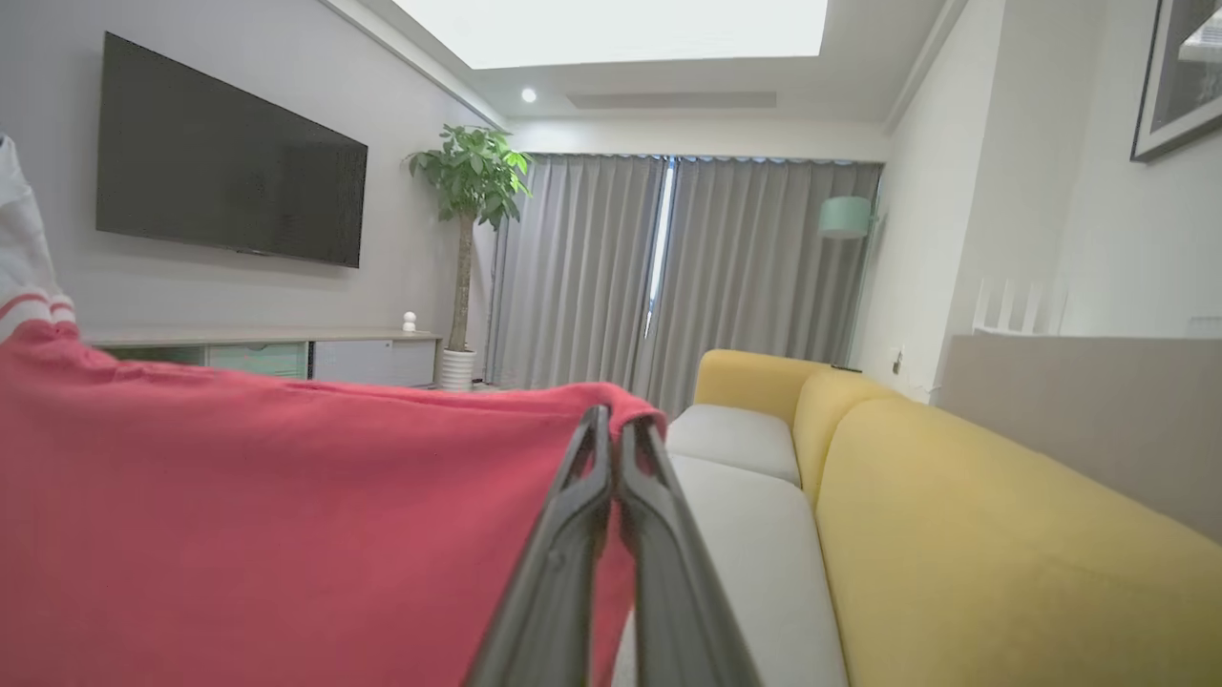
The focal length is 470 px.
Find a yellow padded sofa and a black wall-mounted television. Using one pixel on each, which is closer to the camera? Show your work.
Yellow padded sofa: at (954, 533), depth ≈ 53.3 cm
Black wall-mounted television: at (230, 153), depth ≈ 198.3 cm
Comparison: 53.3 < 198.3
Closer: yellow padded sofa
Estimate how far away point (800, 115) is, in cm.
322.0
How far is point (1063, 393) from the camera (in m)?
0.839
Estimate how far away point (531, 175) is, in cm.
396.3
